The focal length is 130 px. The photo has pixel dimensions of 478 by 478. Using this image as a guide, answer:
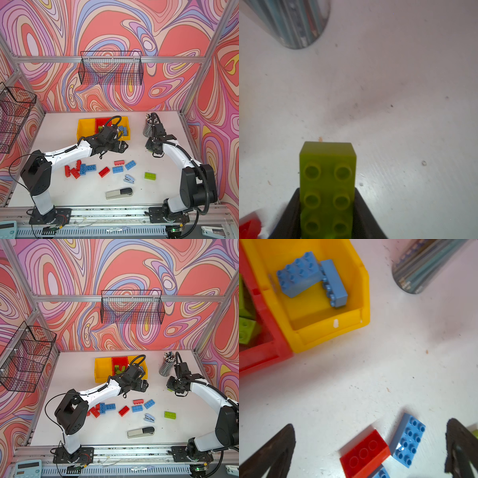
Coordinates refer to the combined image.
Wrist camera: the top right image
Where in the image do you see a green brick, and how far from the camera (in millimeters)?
[327,163], 71 millimeters

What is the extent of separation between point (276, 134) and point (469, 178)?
241 mm

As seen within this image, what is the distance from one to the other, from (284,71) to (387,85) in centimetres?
13.9

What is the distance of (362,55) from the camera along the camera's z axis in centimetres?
17.0

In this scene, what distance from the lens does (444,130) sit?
179mm

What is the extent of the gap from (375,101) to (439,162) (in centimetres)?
9.6

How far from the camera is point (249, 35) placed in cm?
16.4

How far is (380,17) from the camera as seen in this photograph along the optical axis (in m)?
0.17

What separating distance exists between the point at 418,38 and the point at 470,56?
0.170 feet

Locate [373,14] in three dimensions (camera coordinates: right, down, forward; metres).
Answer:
(0.015, -0.116, 0.167)

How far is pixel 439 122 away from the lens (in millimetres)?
178

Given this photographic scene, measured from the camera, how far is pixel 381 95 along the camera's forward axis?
0.572 ft

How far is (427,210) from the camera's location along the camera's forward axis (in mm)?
187

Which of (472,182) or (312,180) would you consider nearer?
(312,180)

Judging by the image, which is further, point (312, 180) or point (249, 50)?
point (249, 50)

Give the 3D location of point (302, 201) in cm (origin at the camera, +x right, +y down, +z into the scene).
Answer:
(-3.2, 4.4, 7.1)

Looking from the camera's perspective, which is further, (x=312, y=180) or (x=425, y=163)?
(x=425, y=163)

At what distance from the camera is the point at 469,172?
0.601 feet
